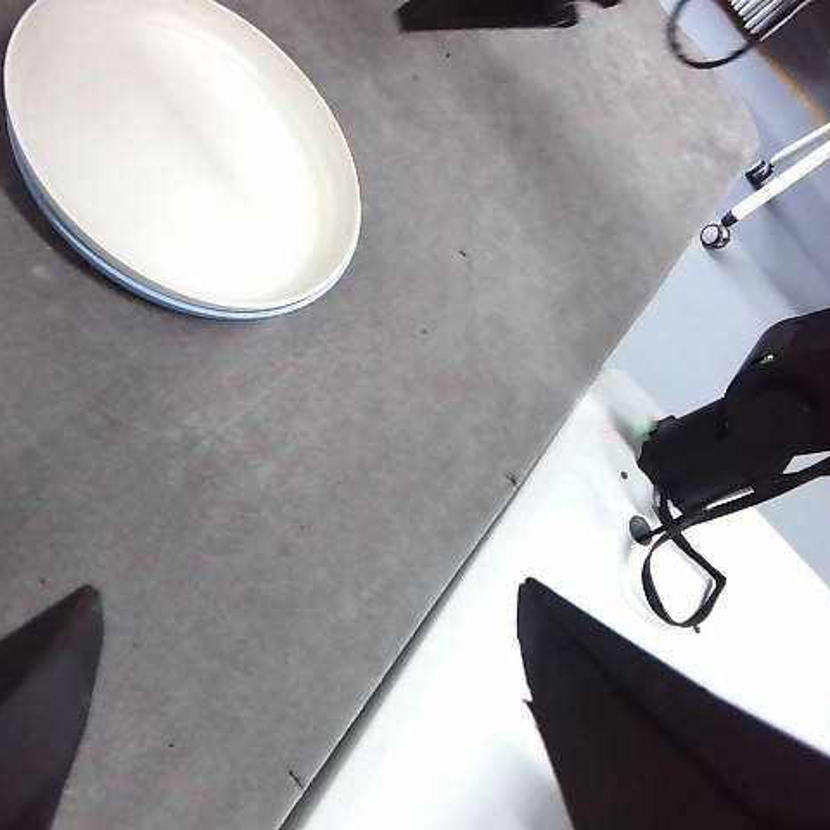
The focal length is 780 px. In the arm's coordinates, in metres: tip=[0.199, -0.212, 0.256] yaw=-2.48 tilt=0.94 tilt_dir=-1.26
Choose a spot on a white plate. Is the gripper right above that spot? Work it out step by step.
White plate: at (185, 151)
Spot straight below the gripper: (69, 755)
Gap right in the image ≈ 0.018 m
Gap up in the image ≈ 0.318 m
Image right, in the arm's axes = (cos(yaw), sin(yaw)) = (cos(-2.48), sin(-2.48)) = (-0.789, -0.614)
Image up, in the arm's axes = (-sin(yaw), cos(yaw)) = (0.614, -0.789)
Move = gap right × image right + gap up × image up = 0.018 × (-0.789, -0.614) + 0.318 × (0.614, -0.789) = (0.181, -0.262) m
Target = tip + move = (0.199, -0.212) + (0.181, -0.262) = (0.380, -0.474) m
Distance to move = √(0.181² + (-0.262)²) = 0.318 m
Lined up (within 0.02 m)? 0.318 ≥ 0.02, so no
